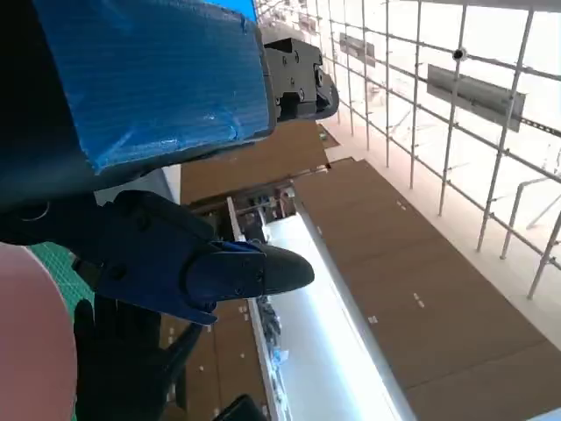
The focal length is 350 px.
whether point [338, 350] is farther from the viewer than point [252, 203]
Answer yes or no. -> no
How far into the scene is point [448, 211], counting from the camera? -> Around 3.19 m.
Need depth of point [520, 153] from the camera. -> 2.48 m from the camera.
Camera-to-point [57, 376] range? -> I'd say 0.31 m.
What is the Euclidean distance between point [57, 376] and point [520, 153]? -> My estimate is 2.97 m.
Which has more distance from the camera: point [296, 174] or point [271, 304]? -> That's point [296, 174].
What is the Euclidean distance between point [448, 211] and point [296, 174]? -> I'd say 1.56 m.
